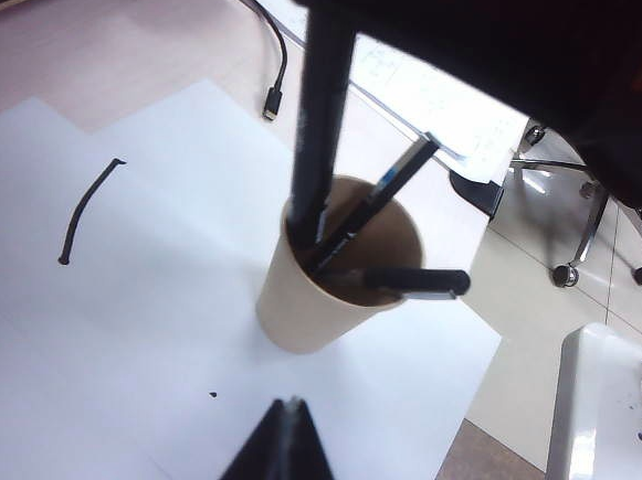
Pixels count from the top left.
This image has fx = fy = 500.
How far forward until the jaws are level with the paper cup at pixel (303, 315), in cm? approximately 12.8cm
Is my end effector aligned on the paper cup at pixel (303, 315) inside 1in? no
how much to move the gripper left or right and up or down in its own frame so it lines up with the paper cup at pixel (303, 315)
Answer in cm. left: 1.1cm and down: 8.3cm
